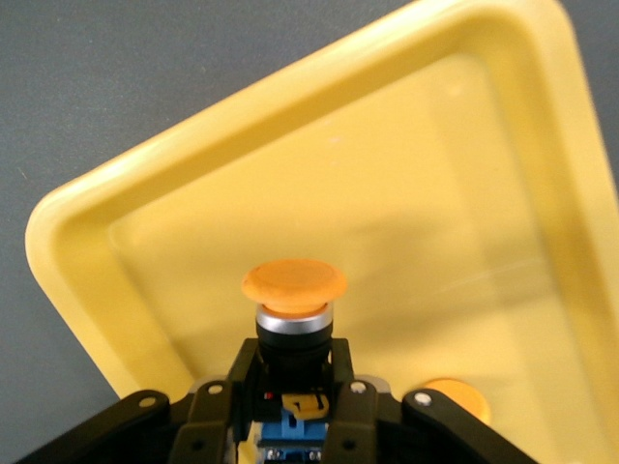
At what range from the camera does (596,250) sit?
171 millimetres

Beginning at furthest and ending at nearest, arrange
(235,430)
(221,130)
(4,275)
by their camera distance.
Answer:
(4,275)
(221,130)
(235,430)

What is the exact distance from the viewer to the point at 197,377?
0.767 ft

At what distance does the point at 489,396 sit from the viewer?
225 mm

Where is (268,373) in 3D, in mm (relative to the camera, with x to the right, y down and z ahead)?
(-17, 53, 141)

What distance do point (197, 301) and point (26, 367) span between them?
0.136 meters

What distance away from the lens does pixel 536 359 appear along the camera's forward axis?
0.215m

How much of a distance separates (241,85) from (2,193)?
15.2 centimetres

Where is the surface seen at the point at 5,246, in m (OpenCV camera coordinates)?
(-0.183, 0.008, 0.221)

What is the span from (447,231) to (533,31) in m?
0.095

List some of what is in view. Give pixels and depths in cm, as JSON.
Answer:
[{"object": "orange-yellow cap", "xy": [293, 284], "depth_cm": 13.1}]

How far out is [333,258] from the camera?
0.674ft

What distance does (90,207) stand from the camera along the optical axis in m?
0.178

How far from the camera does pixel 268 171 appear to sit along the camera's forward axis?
0.194 metres

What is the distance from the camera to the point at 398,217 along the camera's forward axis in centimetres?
19.6

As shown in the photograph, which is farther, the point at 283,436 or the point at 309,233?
the point at 309,233

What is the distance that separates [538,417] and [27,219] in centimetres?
32.6

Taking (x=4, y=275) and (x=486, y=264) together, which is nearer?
(x=486, y=264)
